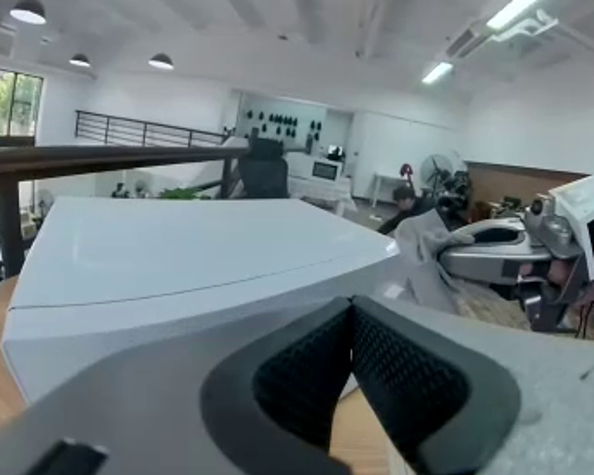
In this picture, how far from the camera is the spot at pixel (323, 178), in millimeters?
2735 mm.
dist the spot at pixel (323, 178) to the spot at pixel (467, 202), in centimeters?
373.5 cm.
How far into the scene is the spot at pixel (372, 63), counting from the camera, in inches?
183.9 in.
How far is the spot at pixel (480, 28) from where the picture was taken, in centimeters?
182.0 cm.
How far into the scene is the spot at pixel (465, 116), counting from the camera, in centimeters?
460.5 cm.
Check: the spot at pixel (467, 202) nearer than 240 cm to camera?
No.
